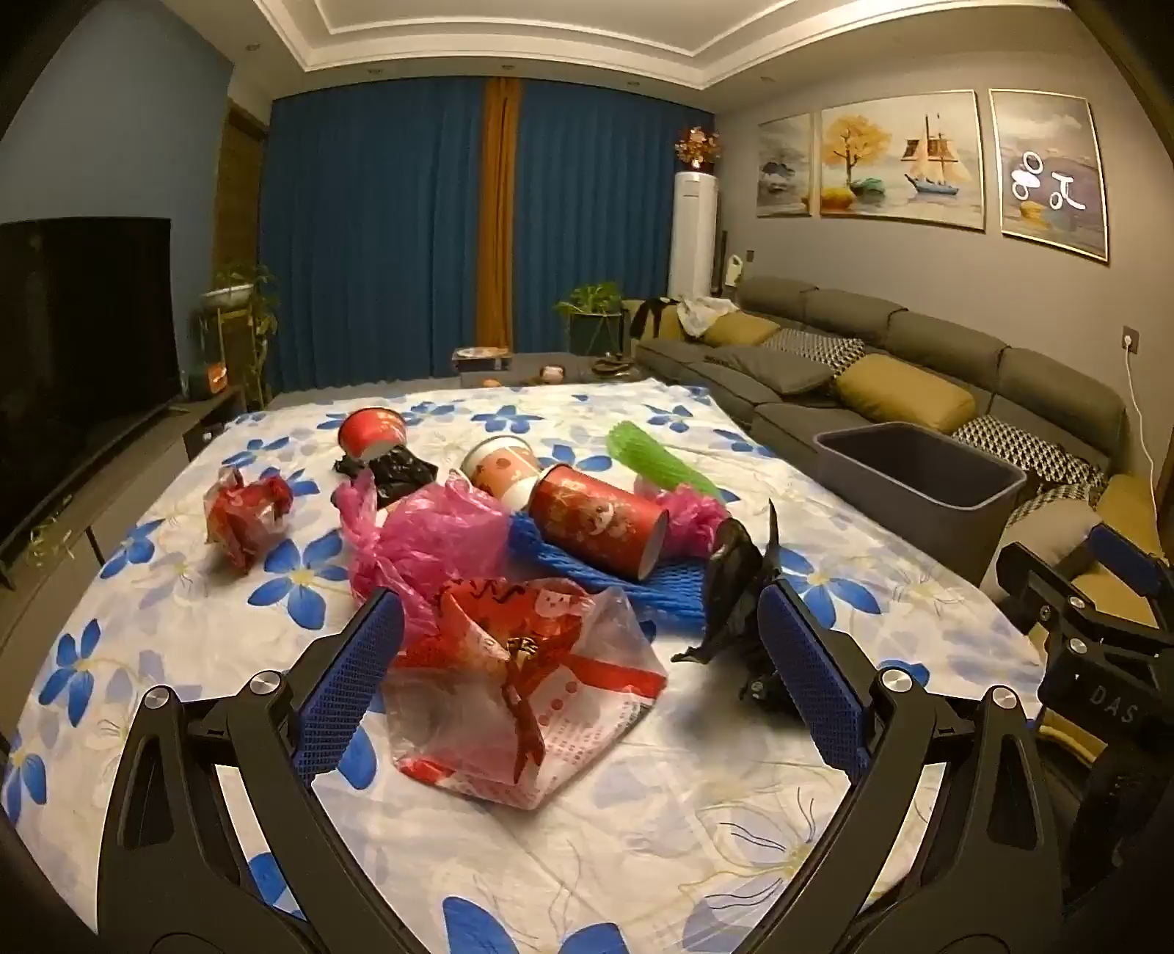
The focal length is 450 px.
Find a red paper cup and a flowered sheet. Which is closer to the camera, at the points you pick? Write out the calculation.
Red paper cup: at (596, 521), depth ~ 29.5 cm
Flowered sheet: at (670, 846), depth ~ 13.7 cm
Comparison: 13.7 < 29.5
Closer: flowered sheet
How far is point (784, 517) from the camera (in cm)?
39.6
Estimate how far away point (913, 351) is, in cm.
156.1
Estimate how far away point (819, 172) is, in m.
2.032
